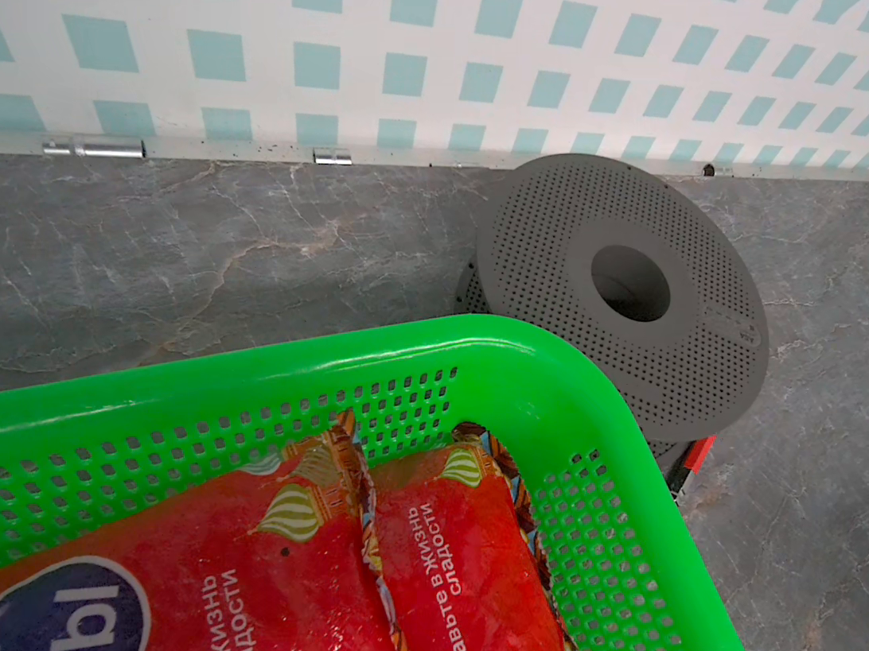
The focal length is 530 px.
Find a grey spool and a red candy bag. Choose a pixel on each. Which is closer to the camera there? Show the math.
Grey spool: at (604, 259), depth ≈ 33.9 cm
Red candy bag: at (450, 544), depth ≈ 23.7 cm
Comparison: 23.7 < 33.9
Closer to the camera: red candy bag
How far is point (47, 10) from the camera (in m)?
0.292
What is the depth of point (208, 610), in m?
0.182
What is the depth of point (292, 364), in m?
0.207
